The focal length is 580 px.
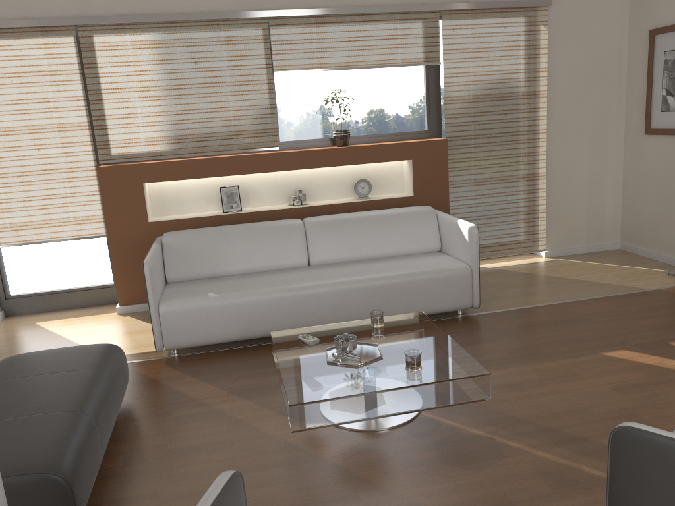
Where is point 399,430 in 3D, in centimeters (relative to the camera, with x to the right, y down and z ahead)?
(29, 83, 274)

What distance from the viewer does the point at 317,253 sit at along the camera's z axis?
4.41 metres

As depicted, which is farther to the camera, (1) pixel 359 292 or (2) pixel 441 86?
(2) pixel 441 86

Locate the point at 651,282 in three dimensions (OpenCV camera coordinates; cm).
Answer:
(249, 23, 464)

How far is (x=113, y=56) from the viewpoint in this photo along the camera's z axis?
449 centimetres

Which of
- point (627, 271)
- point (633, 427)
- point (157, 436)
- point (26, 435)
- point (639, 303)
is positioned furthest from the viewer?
point (627, 271)

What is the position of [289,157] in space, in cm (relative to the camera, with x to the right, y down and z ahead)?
(-40, -79, 484)

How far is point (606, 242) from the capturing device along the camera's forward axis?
18.7ft

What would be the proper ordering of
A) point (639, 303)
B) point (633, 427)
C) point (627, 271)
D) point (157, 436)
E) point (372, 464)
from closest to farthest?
point (633, 427) < point (372, 464) < point (157, 436) < point (639, 303) < point (627, 271)

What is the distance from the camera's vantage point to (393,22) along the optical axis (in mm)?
4854

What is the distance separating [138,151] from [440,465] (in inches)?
136

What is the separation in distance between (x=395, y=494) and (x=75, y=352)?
1.84m

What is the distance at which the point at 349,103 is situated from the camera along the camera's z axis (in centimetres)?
519

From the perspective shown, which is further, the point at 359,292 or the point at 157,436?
the point at 359,292

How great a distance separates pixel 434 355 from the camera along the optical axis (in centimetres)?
281

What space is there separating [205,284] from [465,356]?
204 cm

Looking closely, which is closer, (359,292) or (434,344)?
(434,344)

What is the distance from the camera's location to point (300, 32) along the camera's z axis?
4.73 m

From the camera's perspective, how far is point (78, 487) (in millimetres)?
2116

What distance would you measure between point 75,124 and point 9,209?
0.85 m

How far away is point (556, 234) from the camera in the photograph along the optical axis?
18.3ft

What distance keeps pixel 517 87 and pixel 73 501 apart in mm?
4646

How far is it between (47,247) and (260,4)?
2.68m
